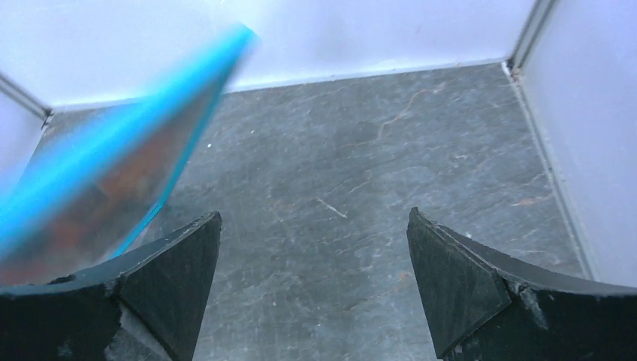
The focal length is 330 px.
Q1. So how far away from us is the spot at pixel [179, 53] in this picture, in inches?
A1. In this image, the depth of the spot at pixel [179, 53] is roughly 28.2 inches.

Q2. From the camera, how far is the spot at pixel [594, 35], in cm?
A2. The z-distance from the camera to the spot at pixel [594, 35] is 47.7 centimetres.

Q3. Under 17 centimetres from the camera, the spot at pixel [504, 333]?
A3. yep

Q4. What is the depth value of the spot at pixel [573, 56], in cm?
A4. From the lens, the spot at pixel [573, 56] is about 52.5 centimetres away.

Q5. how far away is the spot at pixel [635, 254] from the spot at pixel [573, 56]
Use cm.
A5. Measured point to point, the spot at pixel [573, 56] and the spot at pixel [635, 254] are 31.7 centimetres apart.

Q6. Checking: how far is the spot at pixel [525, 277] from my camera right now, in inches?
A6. From the viewpoint of this photo, the spot at pixel [525, 277] is 2.9 inches away.

